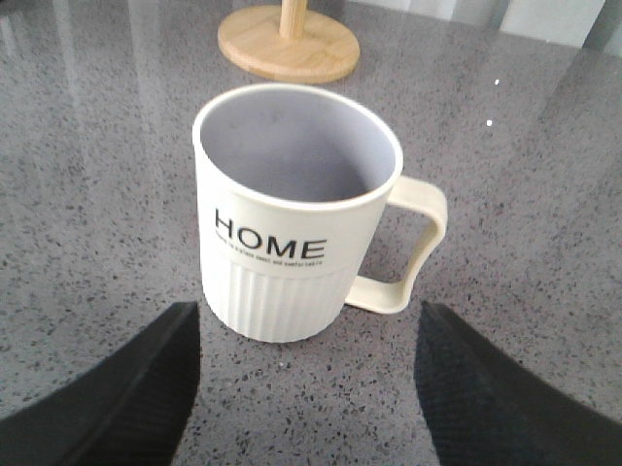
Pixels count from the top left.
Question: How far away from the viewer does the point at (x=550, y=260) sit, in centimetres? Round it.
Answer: 30

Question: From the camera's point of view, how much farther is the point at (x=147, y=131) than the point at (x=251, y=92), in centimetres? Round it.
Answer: 12

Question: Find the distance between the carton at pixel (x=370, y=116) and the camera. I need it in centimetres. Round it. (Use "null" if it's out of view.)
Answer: null

